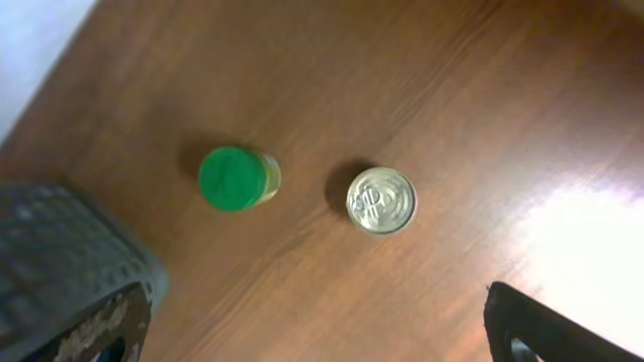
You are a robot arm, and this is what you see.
1. If the green-lidded jar near [239, 174] tows the small tin can near [380, 196] behind it, which way is the pair heading in the image, left or right? Format: JSON
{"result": "left"}
2. If the gripper shifted slightly right, as seen from its camera, would its distance to the green-lidded jar near [239, 174] become smaller or larger? Format: JSON
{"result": "larger"}
